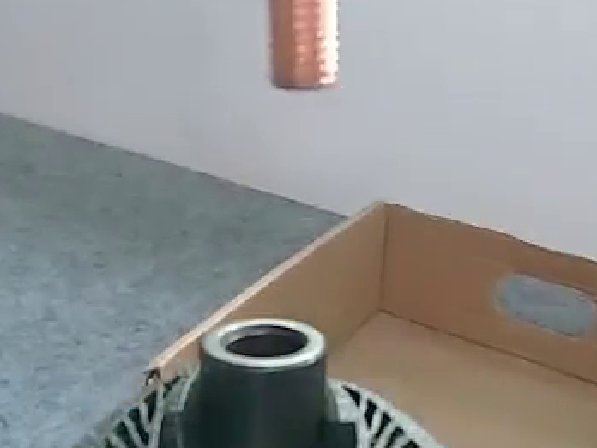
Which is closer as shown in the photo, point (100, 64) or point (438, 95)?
point (438, 95)

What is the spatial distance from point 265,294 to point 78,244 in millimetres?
215

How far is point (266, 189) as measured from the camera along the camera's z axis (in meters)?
0.588

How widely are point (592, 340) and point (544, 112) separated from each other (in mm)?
149

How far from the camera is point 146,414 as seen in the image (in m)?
0.113

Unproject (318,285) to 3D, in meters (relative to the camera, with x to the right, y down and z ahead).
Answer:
(0.009, 0.029, 0.363)

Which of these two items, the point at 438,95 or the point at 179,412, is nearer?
the point at 179,412

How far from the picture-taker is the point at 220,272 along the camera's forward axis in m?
0.469

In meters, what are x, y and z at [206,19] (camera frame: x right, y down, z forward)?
(-0.066, -0.147, 0.568)

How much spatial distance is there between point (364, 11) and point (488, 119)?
0.345ft

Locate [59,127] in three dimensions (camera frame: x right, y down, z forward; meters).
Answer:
(-0.209, -0.084, 0.694)

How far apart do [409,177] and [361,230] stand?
5.52 inches

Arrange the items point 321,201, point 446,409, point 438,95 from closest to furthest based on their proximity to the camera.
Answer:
point 446,409 < point 438,95 < point 321,201

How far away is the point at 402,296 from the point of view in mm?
421

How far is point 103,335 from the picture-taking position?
0.401 meters

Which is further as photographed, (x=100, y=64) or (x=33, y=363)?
(x=100, y=64)

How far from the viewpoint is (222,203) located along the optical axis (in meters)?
0.564

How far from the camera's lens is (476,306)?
39.8 cm

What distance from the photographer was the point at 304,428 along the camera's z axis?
0.374 feet

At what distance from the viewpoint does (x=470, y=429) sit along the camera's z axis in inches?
13.55

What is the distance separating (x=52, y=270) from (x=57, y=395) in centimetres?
12.3

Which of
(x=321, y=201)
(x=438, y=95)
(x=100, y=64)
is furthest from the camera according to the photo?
(x=100, y=64)

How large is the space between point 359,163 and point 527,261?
185 millimetres
